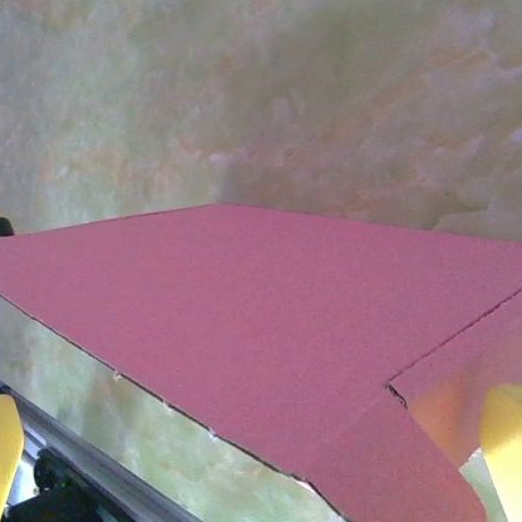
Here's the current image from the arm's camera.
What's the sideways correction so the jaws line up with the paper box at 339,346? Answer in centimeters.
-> right 1.8 cm
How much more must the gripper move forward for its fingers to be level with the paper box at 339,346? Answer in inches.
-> 0.4 in
